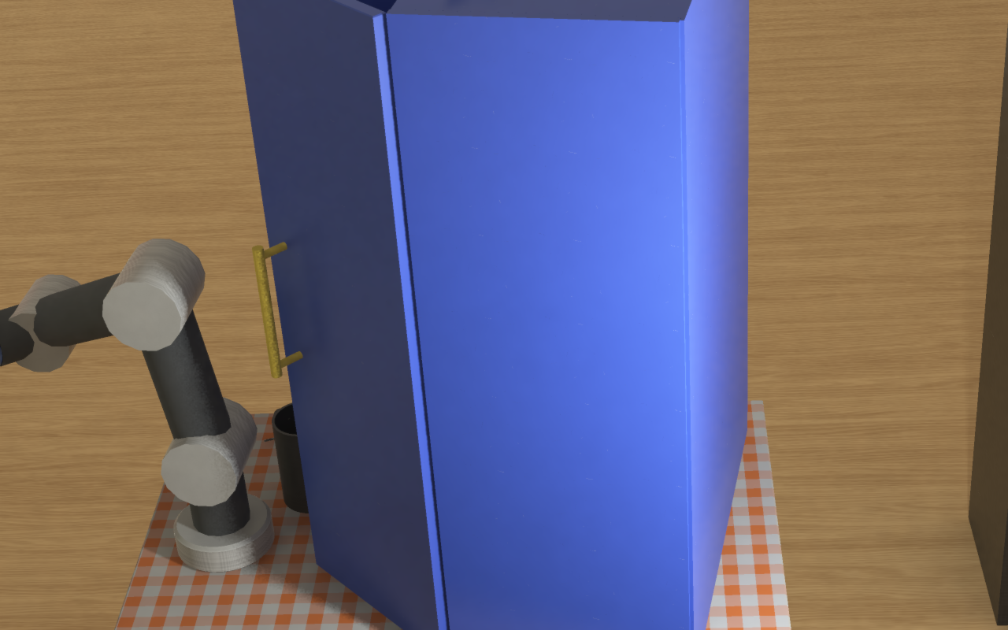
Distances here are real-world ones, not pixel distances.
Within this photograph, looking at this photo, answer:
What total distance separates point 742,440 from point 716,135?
1.723ft

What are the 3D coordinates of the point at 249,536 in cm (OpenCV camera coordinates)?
(-27.4, 23.9, 202.4)

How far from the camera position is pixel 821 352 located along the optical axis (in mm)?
4053

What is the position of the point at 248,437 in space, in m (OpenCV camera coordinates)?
(-0.274, 0.131, 2.012)

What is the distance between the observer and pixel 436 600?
1.846m

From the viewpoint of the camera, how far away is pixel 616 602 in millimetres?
1801

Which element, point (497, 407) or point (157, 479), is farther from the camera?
point (157, 479)

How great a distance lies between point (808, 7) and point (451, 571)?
414.9cm

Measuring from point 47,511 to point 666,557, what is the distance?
2255 millimetres

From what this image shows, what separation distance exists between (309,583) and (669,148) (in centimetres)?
72.0

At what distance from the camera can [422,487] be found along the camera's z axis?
69.86 inches

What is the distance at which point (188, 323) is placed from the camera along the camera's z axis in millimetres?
1913

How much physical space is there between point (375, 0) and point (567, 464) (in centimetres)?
50.3

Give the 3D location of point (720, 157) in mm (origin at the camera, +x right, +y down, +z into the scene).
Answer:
(203, -148, 1765)

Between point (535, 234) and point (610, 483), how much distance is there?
26.5 cm

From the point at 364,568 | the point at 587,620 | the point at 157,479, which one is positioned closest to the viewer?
the point at 587,620

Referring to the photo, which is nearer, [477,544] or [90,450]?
[477,544]

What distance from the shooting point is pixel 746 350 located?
2.130 m

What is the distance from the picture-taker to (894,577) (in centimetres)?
340.2

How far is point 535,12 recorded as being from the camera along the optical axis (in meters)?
1.513

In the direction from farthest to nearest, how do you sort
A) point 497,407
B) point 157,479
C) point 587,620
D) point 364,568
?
point 157,479 → point 364,568 → point 587,620 → point 497,407

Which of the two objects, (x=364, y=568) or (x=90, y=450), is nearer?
(x=364, y=568)

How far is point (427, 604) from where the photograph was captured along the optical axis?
6.109 ft
